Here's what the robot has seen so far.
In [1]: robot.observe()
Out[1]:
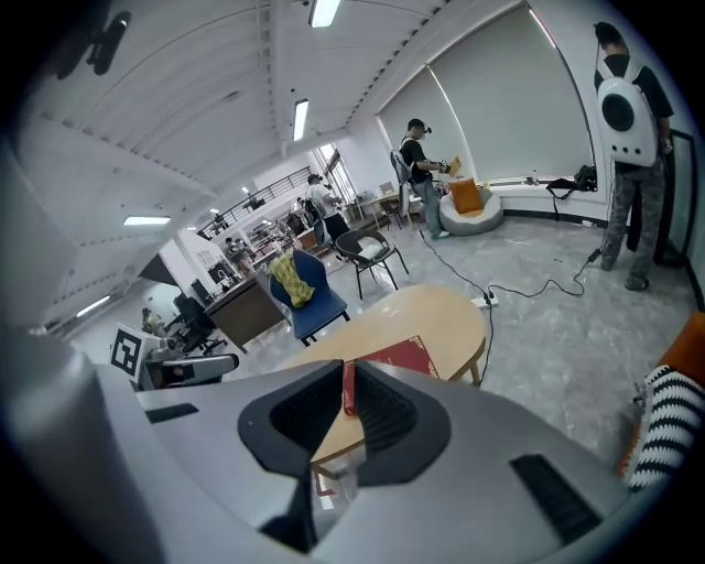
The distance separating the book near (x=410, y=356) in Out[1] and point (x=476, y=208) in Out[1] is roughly 2.4 m.
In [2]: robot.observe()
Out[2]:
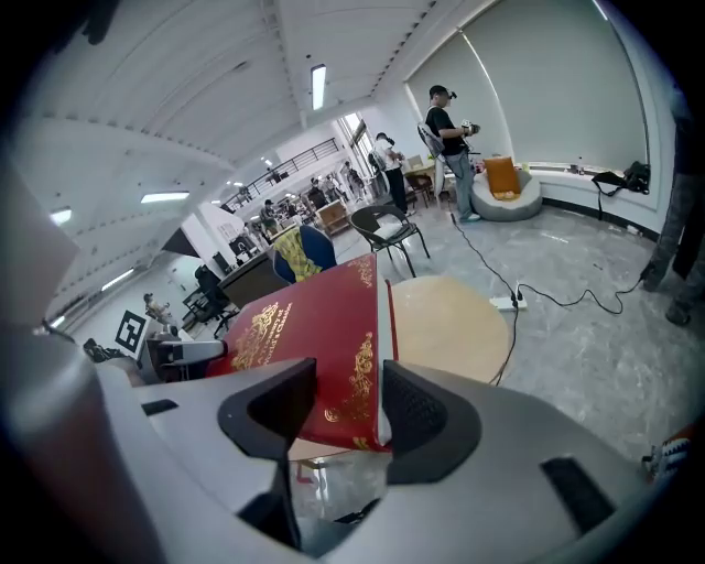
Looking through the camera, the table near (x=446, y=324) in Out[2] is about 0.4 m away.
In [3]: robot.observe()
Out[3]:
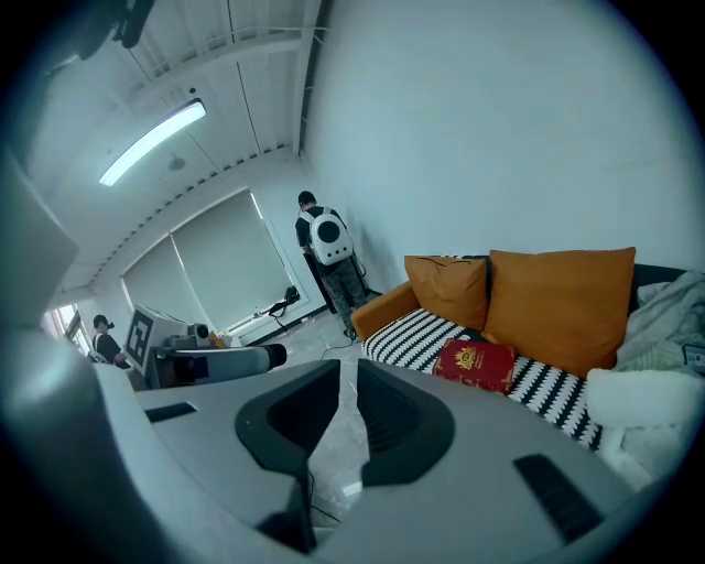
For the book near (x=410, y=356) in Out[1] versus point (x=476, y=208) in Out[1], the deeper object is point (x=476, y=208) in Out[1].
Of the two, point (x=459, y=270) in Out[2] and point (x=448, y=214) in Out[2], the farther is point (x=448, y=214) in Out[2].
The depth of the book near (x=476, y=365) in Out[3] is 0.5 m.
